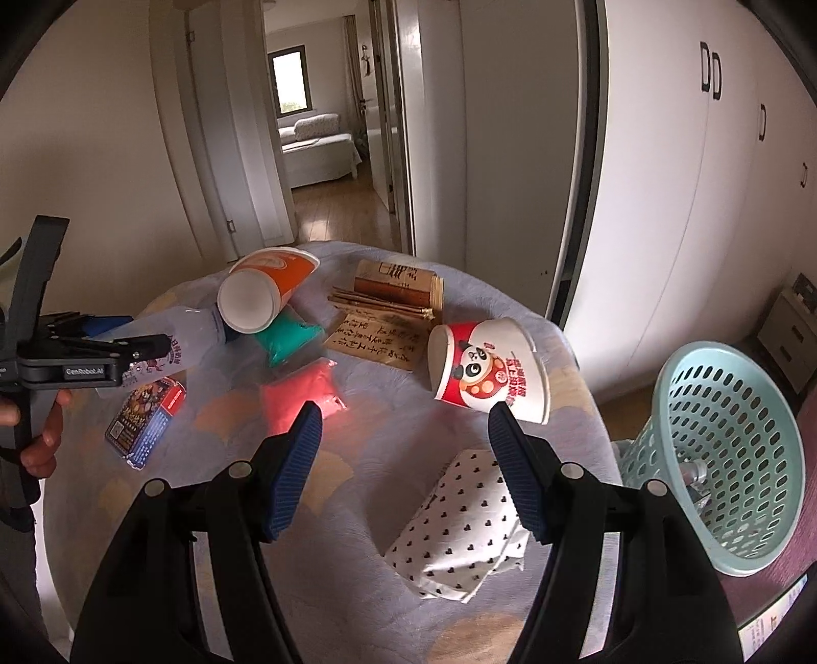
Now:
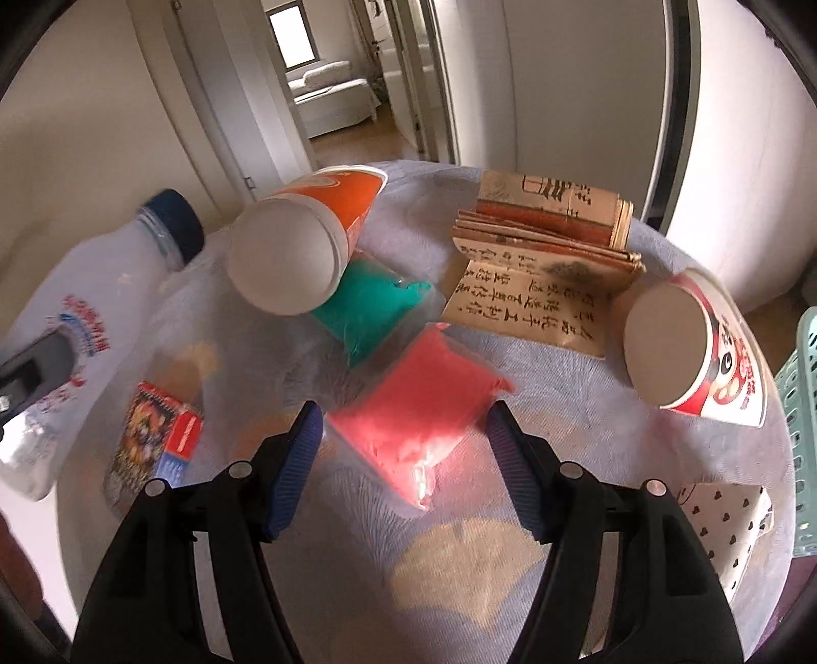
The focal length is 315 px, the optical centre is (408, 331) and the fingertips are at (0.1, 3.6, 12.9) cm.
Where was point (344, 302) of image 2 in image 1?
[272, 333]
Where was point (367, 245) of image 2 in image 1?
[296, 301]
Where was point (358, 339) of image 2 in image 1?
[275, 354]
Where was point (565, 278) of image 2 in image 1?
[397, 325]
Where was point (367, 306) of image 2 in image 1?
[283, 336]
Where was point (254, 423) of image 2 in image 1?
[215, 397]
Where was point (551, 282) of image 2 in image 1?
[392, 328]
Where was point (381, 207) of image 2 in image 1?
[310, 277]
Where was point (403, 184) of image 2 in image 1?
[328, 260]
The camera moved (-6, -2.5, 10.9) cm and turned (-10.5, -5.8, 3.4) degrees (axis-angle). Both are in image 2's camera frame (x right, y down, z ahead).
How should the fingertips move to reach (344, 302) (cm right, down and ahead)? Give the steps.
In image 1: (272, 333)
Lens distortion: too large to triangulate
Depth by eye ≈ 14.5 cm
Right of the camera = (x − centre x) × depth ÷ focal length = (344 − 408) × 14.5 ÷ 315 = -2.9 cm
Down from the camera = (y − centre y) × depth ÷ focal length = (302 − 331) × 14.5 ÷ 315 = -1.3 cm
From the fingertips = (right, down, depth) − fingertips = (-2.9, -1.3, 14.5) − (0.1, 3.6, 12.9) = (-3.0, -4.9, 1.6) cm
Would the fingertips close on that exact spot? no
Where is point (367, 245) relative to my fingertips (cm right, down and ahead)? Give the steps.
In image 1: (296, 301)
Lens distortion: too large to triangulate
Depth by eye ≈ 19.3 cm
Right of the camera ≈ -2.5 cm
Down from the camera ≈ -5.5 cm
From the fingertips = (right, down, depth) − fingertips = (-2.5, -5.5, 19.3) − (0.1, 3.6, 12.9) = (-2.6, -9.1, 6.4) cm
Would the fingertips close on that exact spot? no
